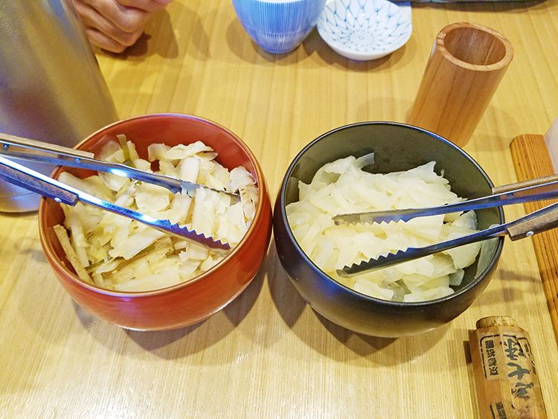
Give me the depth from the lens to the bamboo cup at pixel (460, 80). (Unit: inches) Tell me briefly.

Approximately 18.5 inches.

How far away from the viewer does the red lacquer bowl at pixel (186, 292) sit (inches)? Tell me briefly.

Maybe 14.8 inches.

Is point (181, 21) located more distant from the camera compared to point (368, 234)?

yep

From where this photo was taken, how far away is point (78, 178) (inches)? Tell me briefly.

Approximately 17.1 inches.

